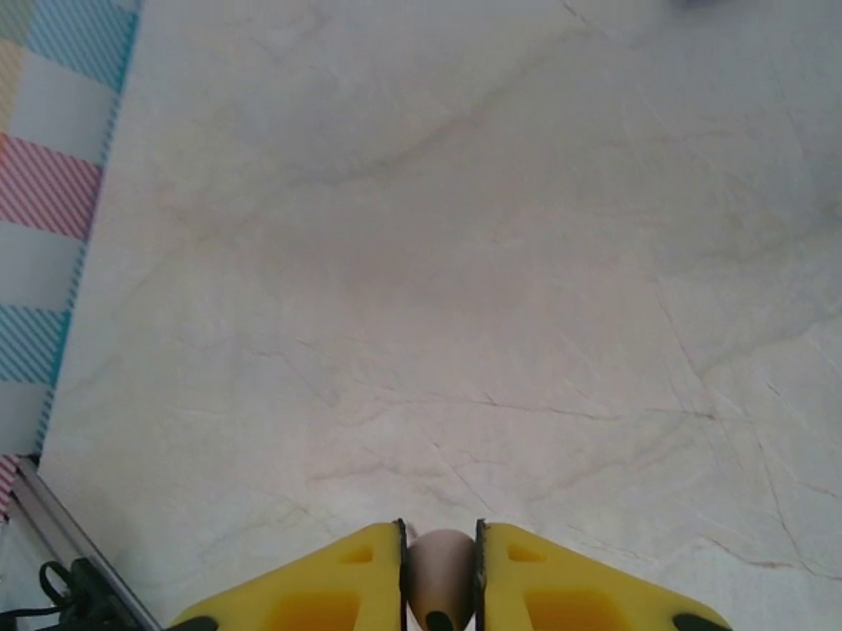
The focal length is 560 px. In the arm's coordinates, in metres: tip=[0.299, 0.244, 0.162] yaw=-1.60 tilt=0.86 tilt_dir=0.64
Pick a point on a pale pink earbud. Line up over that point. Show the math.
Pale pink earbud: pixel (440, 578)
Where the gripper would land: (441, 556)
Error right in the image ≈ 0.003 m
Error up in the image ≈ -0.002 m
Image right, in the arm's axes = (cos(yaw), sin(yaw)) = (cos(-1.60), sin(-1.60)) = (-0.029, -1.000)
Image up, in the arm's axes = (-sin(yaw), cos(yaw)) = (1.000, -0.029)
Move = error right × image right + error up × image up = 0.003 × (-0.029, -1.000) + (-0.002) × (1.000, -0.029) = (-0.002, -0.003) m
New position = tip + move = (0.299, 0.244) + (-0.002, -0.003) = (0.297, 0.241) m
Length of the move = √((-0.002)² + (-0.003)²) = 0.004 m
Lined up to begin with (within 0.02 m)? 0.004 < 0.02, so yes
